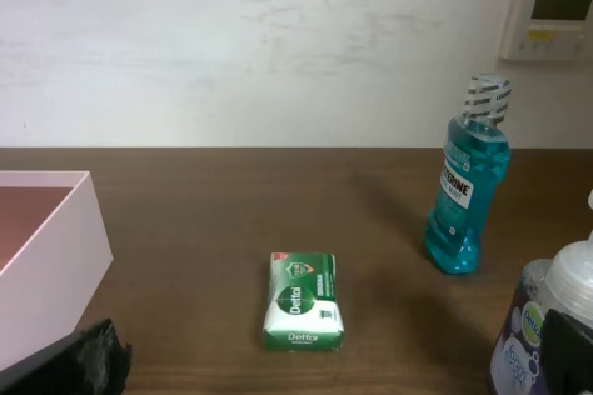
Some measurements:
- how much distance between gripper fingers and the green soap packet
Answer in cm. Use a full sentence.
- Measured from the fingertips, the green soap packet is 19.9cm away.
- how much do we shift the wrist sideways to center the fingers on the teal mouthwash bottle
Answer in cm. Use a full sentence.
- Lining my fingers up with the teal mouthwash bottle takes a sideways move of 13.0cm to the right.
- Depth to the teal mouthwash bottle, please. Answer in cm. Use a full sentence.
- The distance between the camera and the teal mouthwash bottle comes out to 32.8cm.
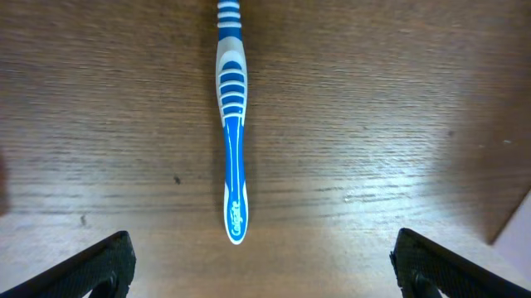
- how much distance between gripper fingers and the toothbrush
Answer in cm. Use a full sentence.
- Measured from the fingertips, the toothbrush is 6.9cm away.
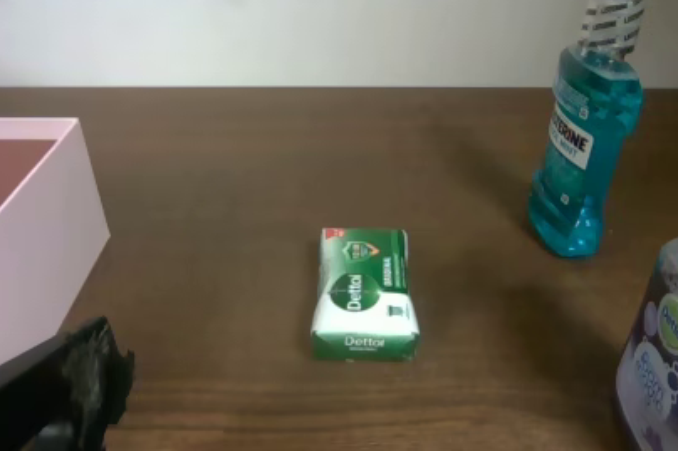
- how much distance between gripper fingers and the teal mouthwash bottle
Answer in cm. Use a full sentence.
- Measured from the fingertips, the teal mouthwash bottle is 27.7cm away.
